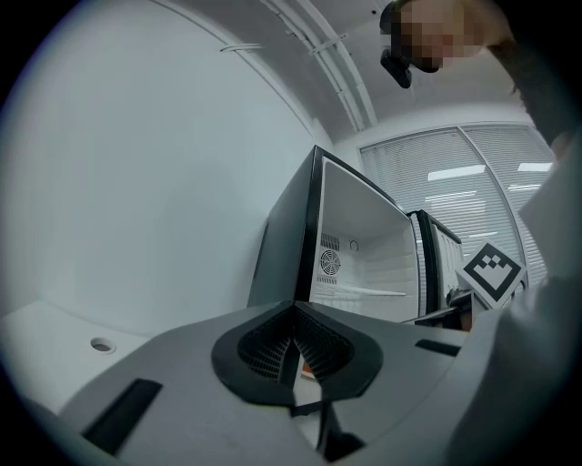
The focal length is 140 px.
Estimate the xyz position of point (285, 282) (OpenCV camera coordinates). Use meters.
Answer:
(-0.008, 0.068, 0.187)

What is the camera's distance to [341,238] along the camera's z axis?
49.9 cm

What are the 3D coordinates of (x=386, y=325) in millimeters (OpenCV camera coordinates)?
(55, 52, 61)

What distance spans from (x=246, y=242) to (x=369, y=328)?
0.446 metres

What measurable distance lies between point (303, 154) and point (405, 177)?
870mm

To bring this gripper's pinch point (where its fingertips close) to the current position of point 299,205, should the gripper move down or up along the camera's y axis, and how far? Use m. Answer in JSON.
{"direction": "up", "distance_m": 0.102}

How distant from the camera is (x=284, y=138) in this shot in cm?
73.0

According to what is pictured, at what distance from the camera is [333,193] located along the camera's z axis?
33.2cm

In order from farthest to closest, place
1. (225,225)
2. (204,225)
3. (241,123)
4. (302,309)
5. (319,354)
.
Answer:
(241,123), (225,225), (204,225), (302,309), (319,354)

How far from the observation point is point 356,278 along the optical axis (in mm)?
479

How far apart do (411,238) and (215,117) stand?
0.834 m

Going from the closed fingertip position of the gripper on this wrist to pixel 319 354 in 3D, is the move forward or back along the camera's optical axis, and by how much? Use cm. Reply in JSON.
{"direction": "back", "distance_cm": 3.7}

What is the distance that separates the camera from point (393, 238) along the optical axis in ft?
1.367

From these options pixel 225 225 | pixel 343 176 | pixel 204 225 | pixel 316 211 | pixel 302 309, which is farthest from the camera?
pixel 225 225

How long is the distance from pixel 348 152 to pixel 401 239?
1312mm

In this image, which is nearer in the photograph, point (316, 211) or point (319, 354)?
point (319, 354)

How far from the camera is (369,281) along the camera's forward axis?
45.4 centimetres

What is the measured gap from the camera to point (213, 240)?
1.252ft

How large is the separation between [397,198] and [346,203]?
89.3 cm

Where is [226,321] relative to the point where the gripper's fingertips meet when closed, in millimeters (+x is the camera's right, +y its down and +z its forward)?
(-47, 1, -38)

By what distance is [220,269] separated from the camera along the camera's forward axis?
382 mm

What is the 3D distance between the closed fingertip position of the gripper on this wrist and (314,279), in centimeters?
6.6

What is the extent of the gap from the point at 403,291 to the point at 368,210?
27.2 cm

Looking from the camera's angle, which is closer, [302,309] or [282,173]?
[302,309]

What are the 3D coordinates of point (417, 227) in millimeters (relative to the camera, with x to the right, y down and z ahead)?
(424, -24, 362)

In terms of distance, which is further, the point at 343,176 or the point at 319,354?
the point at 343,176

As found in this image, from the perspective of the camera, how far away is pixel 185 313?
0.285m
